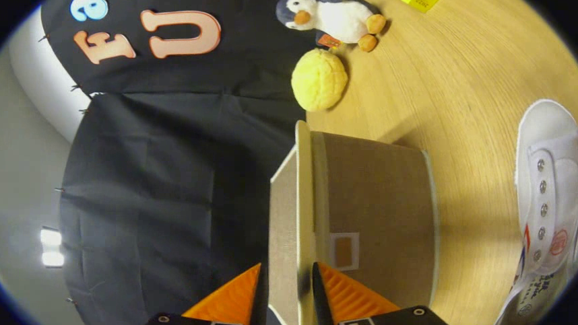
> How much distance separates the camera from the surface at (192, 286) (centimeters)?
80.2
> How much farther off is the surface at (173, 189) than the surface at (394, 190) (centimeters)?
70.4
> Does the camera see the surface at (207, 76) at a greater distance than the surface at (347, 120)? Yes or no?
yes
